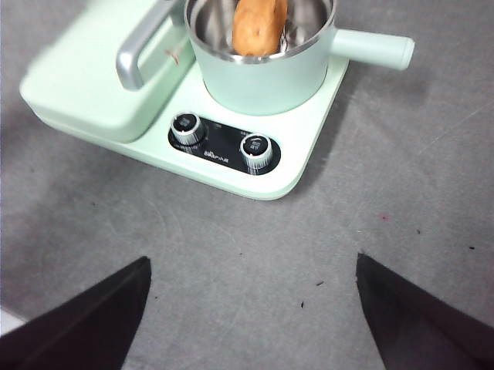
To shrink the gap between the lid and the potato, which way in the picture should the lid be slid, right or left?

right

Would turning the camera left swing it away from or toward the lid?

toward

